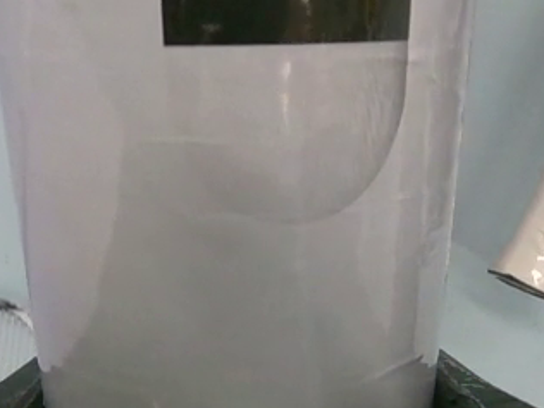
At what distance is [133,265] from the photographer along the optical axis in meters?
0.073

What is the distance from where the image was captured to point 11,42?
75 millimetres

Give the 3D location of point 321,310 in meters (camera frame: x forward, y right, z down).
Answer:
(0.075, 0.005, 0.012)

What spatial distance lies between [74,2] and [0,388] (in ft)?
0.215

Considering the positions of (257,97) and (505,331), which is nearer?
(257,97)

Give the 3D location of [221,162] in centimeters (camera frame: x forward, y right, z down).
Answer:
(6.8, -0.5, -0.4)

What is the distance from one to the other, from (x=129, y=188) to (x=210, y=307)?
15 millimetres

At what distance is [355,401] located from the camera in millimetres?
82

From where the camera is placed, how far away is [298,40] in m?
0.066

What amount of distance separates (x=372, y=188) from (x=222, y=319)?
0.022 meters

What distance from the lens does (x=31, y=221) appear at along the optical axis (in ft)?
0.264

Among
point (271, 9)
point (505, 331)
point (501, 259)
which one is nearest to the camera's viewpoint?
point (271, 9)

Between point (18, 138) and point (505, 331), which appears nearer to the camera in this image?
point (18, 138)

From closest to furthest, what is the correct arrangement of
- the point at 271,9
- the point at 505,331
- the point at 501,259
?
the point at 271,9
the point at 501,259
the point at 505,331

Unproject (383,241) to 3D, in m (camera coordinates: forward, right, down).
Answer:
(0.077, 0.013, 0.004)

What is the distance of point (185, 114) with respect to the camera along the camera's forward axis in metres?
0.067

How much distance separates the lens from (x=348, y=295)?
7.6cm

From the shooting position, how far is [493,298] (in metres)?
0.323

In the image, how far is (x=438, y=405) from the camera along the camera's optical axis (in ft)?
0.350

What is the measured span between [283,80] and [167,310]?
0.028m

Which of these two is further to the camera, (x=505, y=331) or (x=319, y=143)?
(x=505, y=331)

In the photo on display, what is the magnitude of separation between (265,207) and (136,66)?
19mm
